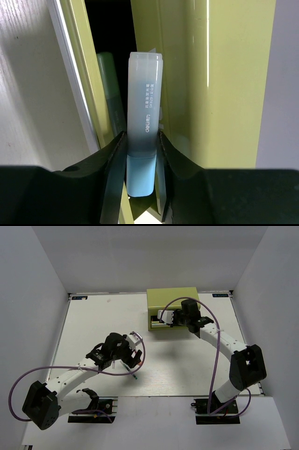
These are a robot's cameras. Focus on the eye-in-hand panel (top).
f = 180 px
(1) How far back is point (277, 134) relative to point (270, 36), as seen by the camera? Report lengths in centimetres.
Solution: 20.4
(2) Depth reading at the short light-blue plastic bar seen at (144, 140)? Report lengths in centimetres.
Solution: 13.6
(3) Which object has the greater depth, point (190, 80) or point (155, 186)?
Solution: point (155, 186)
